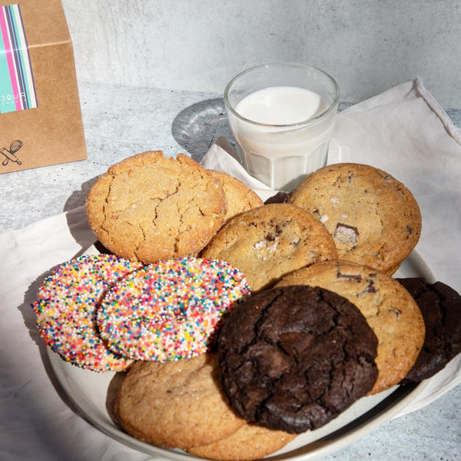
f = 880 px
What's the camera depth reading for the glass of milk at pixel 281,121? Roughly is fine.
about 62 centimeters
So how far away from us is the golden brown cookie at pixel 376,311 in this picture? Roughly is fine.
about 46 centimeters
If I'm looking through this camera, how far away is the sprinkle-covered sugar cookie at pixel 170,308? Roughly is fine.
about 47 centimeters
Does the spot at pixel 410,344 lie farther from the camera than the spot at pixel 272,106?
no
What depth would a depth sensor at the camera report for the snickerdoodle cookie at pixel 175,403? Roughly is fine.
about 44 centimeters
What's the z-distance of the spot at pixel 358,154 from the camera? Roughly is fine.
about 67 centimeters
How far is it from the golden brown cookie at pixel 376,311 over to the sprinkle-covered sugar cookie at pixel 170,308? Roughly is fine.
about 11 centimeters
